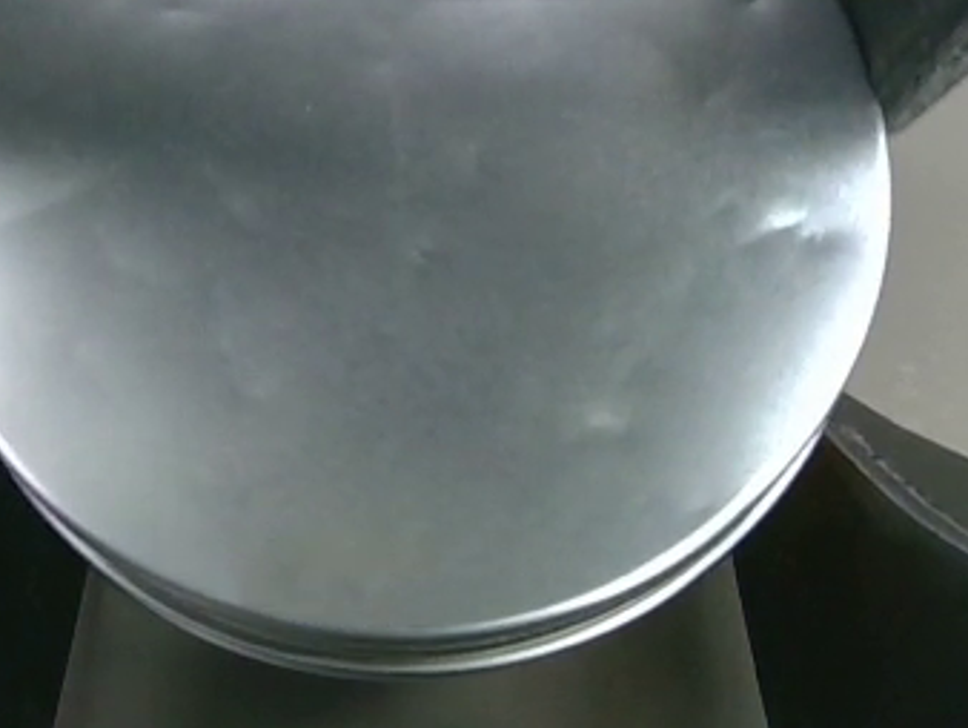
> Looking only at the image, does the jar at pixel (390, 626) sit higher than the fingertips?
no
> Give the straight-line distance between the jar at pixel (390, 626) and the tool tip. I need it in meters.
0.071 m
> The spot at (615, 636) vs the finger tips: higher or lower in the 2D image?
lower
